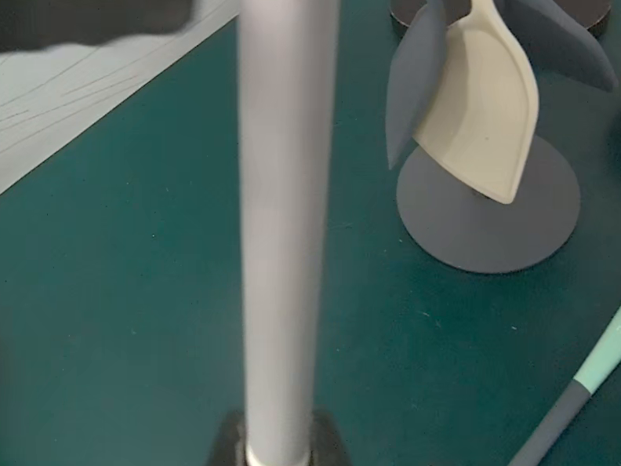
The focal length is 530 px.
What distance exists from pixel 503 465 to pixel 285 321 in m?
0.332

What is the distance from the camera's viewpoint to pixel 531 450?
35.2 centimetres

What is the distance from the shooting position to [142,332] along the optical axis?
17.82 inches

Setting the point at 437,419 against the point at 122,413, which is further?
the point at 122,413

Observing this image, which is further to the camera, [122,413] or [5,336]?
[5,336]

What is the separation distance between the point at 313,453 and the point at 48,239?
0.523m

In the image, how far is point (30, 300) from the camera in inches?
19.44

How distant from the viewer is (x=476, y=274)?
1.384 ft

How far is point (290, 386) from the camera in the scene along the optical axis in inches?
2.90

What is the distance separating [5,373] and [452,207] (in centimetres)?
40.4

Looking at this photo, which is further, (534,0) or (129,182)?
(129,182)

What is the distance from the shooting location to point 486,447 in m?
0.362

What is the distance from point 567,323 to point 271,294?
37.4 centimetres

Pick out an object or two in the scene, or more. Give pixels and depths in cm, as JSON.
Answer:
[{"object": "cream spatula", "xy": [481, 107], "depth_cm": 34.7}]

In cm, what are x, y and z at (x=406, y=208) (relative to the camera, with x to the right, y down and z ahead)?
(8.1, -2.3, 46.3)

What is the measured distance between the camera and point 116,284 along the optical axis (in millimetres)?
484

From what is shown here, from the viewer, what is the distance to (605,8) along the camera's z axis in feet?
1.702

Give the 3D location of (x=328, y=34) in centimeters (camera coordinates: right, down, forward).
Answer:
(0.2, -1.8, 5.0)
